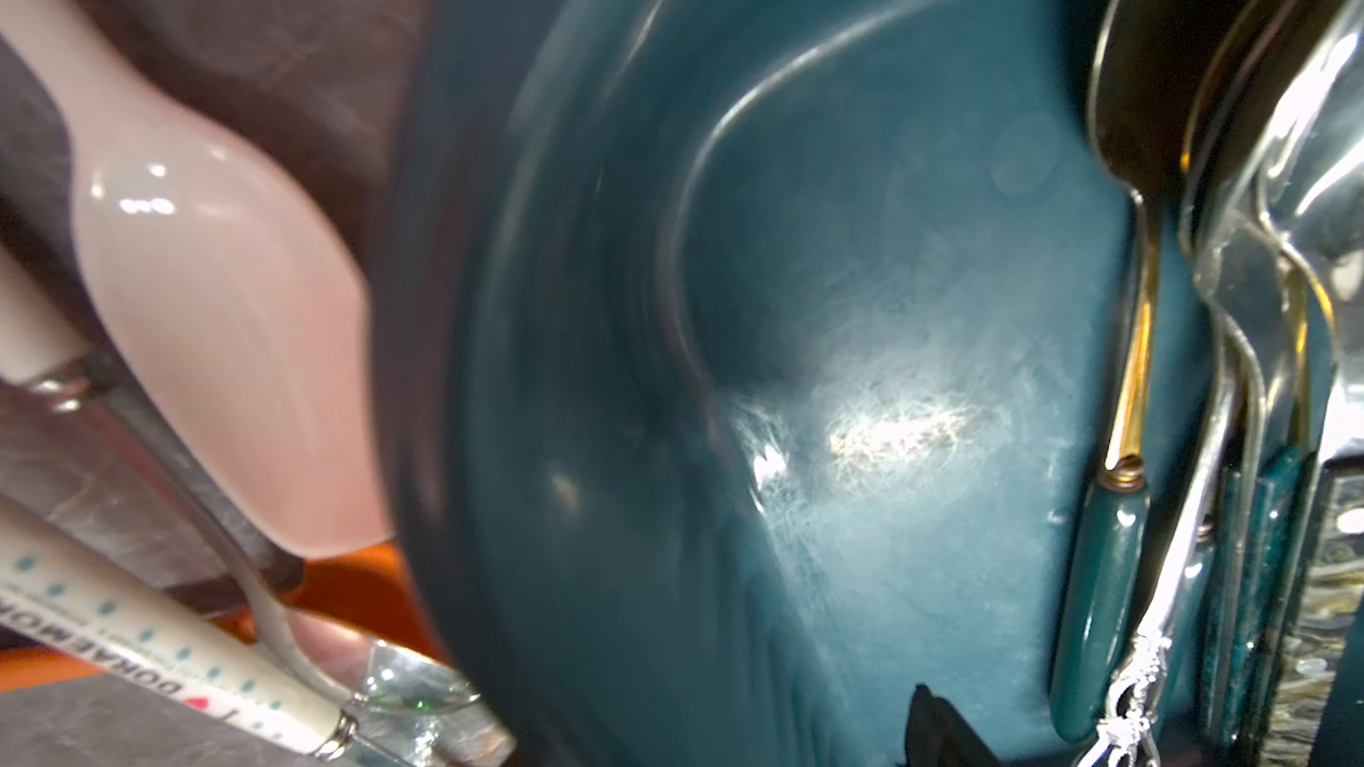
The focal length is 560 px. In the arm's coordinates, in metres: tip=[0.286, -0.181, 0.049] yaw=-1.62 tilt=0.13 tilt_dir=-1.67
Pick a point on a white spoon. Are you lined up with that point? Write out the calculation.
White spoon: pixel (225, 286)
Spot straight below the gripper: (728, 576)
Offset right in the image ≈ -0.070 m
Offset up in the image ≈ 0.069 m
Image right, in the arm's axes = (cos(yaw), sin(yaw)) = (cos(-1.62), sin(-1.62)) = (-0.049, -0.999)
Image up, in the arm's axes = (-sin(yaw), cos(yaw)) = (0.999, -0.049)
Move = offset right × image right + offset up × image up = -0.070 × (-0.049, -0.999) + 0.069 × (0.999, -0.049) = (0.072, 0.067) m
Target = tip + move = (0.286, -0.181) + (0.072, 0.067) = (0.358, -0.114) m
Length of the move = √(0.072² + 0.067²) = 0.098 m
Lined up (within 0.02 m)? 0.098 ≥ 0.02, so no
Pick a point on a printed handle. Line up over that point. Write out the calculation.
Printed handle: pixel (192, 670)
Spot straight below the gripper: (728, 576)
Offset right in the image ≈ -0.096 m
Offset up in the image ≈ 0.006 m, ignoring height (the point only appears below the landing spot because of the viewpoint)
Image right, in the arm's axes = (cos(yaw), sin(yaw)) = (cos(-1.62), sin(-1.62)) = (-0.049, -0.999)
Image up, in the arm's axes = (-sin(yaw), cos(yaw)) = (0.999, -0.049)
Move = offset right × image right + offset up × image up = -0.096 × (-0.049, -0.999) + 0.006 × (0.999, -0.049) = (0.011, 0.096) m
Target = tip + move = (0.286, -0.181) + (0.011, 0.096) = (0.297, -0.085) m
Length of the move = √(0.011² + 0.096²) = 0.097 m
Lined up before the move (within 0.02 m)? 0.097 ≥ 0.02, so no
